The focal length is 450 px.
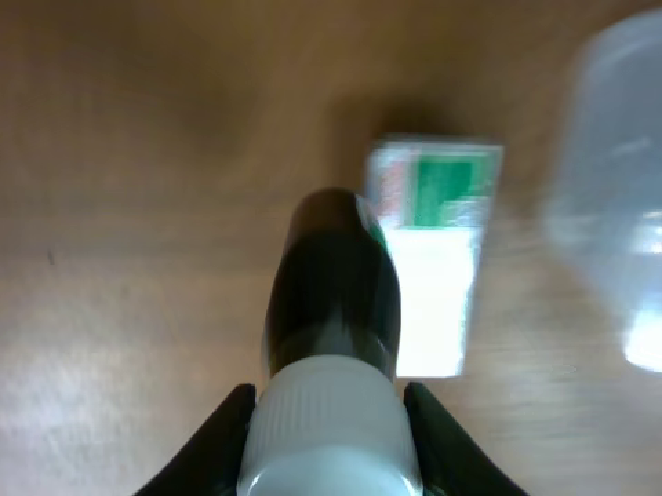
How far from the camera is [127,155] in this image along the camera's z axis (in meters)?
0.208

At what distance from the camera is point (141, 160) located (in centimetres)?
20.9

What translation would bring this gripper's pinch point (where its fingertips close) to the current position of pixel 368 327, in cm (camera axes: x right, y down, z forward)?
(0.9, -1.6, 0.5)

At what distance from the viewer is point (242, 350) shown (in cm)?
25.0

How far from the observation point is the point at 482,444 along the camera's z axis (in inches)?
11.19

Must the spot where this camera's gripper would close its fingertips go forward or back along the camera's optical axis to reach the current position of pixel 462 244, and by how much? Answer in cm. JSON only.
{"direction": "forward", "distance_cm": 10.4}

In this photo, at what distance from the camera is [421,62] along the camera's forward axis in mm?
198

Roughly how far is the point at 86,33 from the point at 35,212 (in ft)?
0.289

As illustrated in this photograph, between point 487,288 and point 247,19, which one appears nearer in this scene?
point 247,19

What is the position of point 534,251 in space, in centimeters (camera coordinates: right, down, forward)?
(10.7, 0.2, 23.5)

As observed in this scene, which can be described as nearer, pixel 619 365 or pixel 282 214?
pixel 282 214

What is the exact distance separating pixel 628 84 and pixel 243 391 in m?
0.220

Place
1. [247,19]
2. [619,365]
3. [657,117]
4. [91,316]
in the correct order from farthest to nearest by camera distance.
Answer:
[619,365] > [91,316] > [657,117] > [247,19]

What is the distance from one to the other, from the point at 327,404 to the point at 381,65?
16.5 cm

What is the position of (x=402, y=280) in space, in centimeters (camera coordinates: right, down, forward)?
(3.3, 1.5, 20.6)

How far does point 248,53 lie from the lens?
0.194m

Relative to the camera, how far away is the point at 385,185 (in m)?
0.188

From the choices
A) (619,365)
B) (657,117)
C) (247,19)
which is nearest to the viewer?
(247,19)

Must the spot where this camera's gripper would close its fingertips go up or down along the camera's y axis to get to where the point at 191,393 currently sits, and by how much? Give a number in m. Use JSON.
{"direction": "down", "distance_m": 0.050}

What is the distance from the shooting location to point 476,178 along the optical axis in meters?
0.188

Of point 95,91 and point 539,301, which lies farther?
point 539,301

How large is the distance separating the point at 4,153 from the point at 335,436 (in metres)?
0.215

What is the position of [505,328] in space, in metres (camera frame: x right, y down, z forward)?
(0.099, 0.046, 0.252)

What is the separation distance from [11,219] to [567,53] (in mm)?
272

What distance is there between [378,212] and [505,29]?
9.8cm

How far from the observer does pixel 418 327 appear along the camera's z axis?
0.710ft

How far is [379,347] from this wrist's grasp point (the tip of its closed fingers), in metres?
0.017
